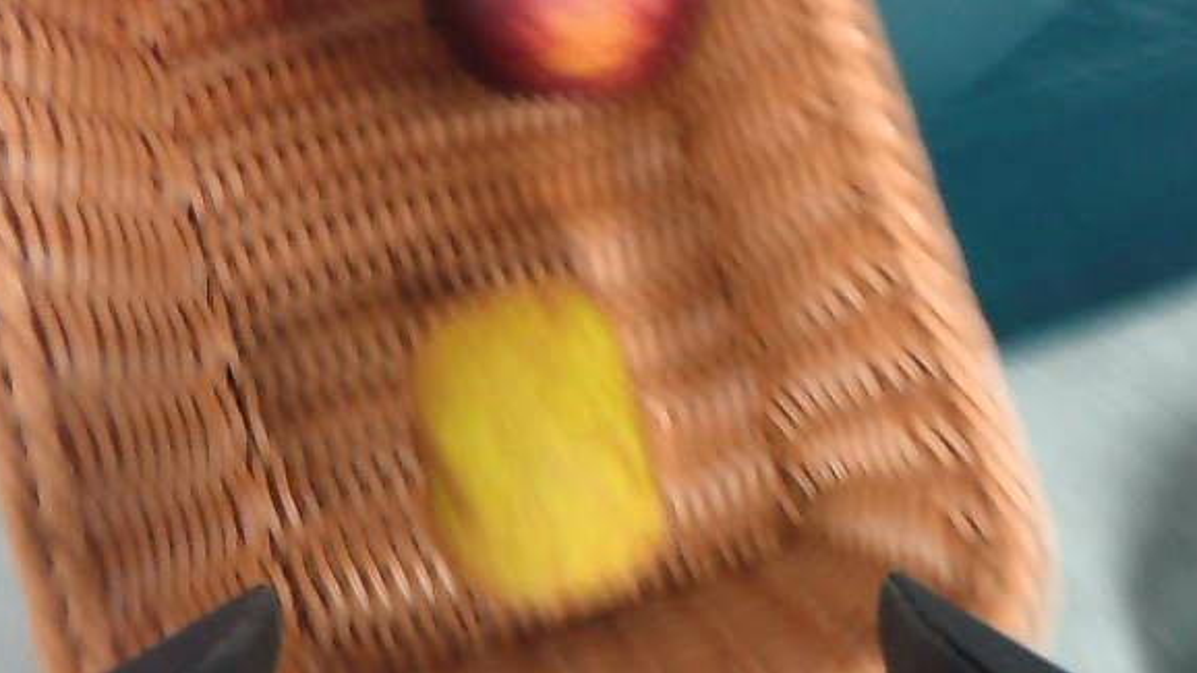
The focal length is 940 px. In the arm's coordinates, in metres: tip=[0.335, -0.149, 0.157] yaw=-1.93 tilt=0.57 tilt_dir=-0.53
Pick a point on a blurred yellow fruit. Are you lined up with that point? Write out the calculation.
Blurred yellow fruit: at (537, 448)
Spot straight below the gripper: (552, 595)
Error right in the picture: about -0.004 m
Error up in the picture: about 0.030 m
Picture right, in the arm's axes = (cos(yaw), sin(yaw)) = (cos(-1.93), sin(-1.93)) = (-0.352, -0.936)
Picture up, in the arm's axes = (-sin(yaw), cos(yaw)) = (0.936, -0.352)
Move = error right * picture right + error up * picture up = -0.004 * (-0.352, -0.936) + 0.030 * (0.936, -0.352) = (0.029, -0.007) m
Goal = tip + move = (0.335, -0.149) + (0.029, -0.007) = (0.364, -0.156) m
Length of the move = sqrt(0.029^2 + (-0.007)^2) = 0.030 m
Lined up (within 0.02 m)? 0.030 >= 0.02, so no
